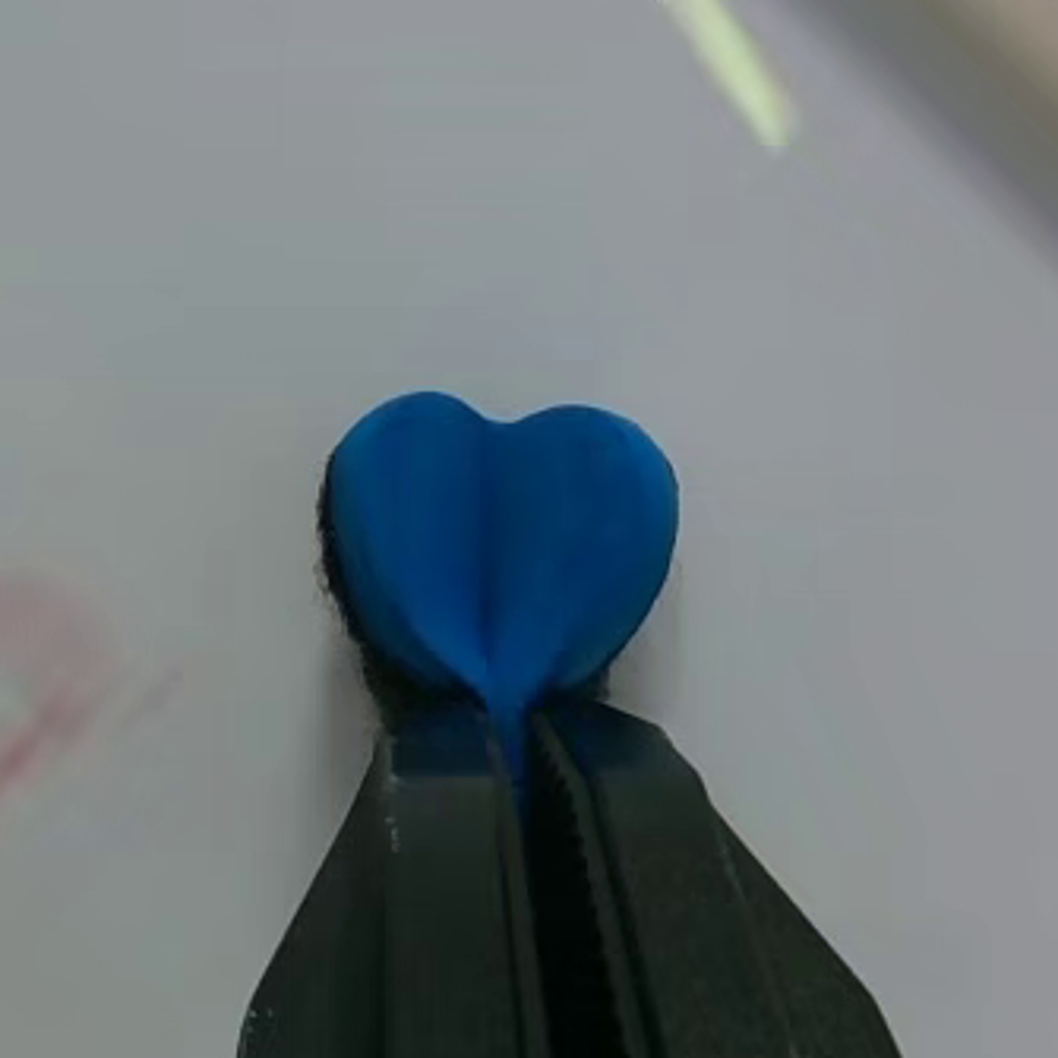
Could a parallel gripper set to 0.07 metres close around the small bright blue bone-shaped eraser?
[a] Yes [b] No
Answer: a
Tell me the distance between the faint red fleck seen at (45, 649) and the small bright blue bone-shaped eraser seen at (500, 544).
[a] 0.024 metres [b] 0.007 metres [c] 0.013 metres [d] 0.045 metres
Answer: d
